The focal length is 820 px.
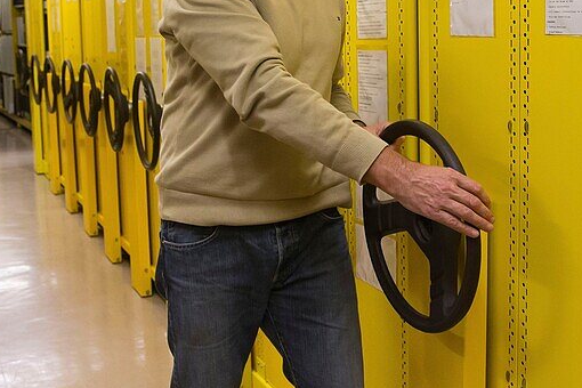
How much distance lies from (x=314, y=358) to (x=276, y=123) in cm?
61

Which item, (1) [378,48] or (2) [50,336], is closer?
(1) [378,48]

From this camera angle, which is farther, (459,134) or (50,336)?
(50,336)

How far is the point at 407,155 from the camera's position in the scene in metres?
1.99

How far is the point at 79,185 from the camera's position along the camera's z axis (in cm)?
629

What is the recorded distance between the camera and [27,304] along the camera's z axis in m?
4.46

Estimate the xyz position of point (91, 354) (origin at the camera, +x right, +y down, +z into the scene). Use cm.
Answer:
(-86, 69, 377)

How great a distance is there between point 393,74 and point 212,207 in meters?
0.60

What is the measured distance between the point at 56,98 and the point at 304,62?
528cm

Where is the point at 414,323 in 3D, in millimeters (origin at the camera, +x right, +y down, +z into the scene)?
(262, 270, 1730)

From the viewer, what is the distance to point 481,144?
5.62ft

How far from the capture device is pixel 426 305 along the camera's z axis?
1918 mm

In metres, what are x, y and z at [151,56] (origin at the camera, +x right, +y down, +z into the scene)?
(-0.64, -0.64, 3.84)

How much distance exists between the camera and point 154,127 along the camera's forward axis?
3.69 m

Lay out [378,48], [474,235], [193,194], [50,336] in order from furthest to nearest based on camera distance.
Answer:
[50,336]
[378,48]
[193,194]
[474,235]

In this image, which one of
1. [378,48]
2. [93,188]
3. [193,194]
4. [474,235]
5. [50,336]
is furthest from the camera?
[93,188]

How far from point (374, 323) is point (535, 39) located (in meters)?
1.03

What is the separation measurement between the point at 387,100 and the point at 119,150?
2.78 metres

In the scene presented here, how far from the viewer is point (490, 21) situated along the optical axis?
162cm

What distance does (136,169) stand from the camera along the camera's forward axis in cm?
439

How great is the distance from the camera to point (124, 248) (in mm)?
4975

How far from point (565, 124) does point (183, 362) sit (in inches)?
36.4

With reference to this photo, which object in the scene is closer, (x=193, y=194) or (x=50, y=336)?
(x=193, y=194)
